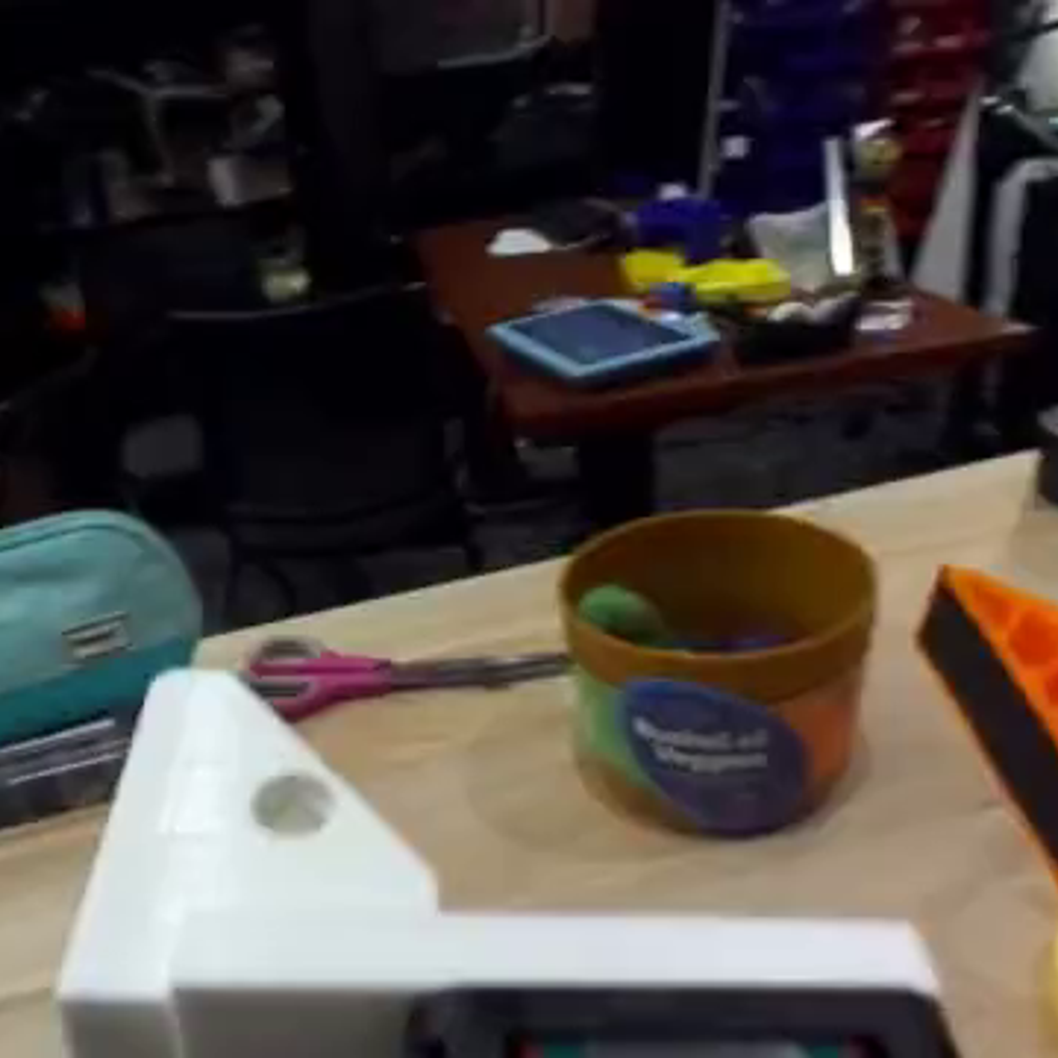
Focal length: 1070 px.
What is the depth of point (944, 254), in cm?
323.9
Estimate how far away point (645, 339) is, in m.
1.485
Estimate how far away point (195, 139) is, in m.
3.971
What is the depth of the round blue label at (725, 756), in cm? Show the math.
Physical span ≈ 6.9 cm
Edges: (636, 756), (806, 756)
Span in pixels = 806 - 636 = 170 px
Distance = focal length · physical span / span in pixels = 1070 · 6.9 / 170 = 43.4 cm
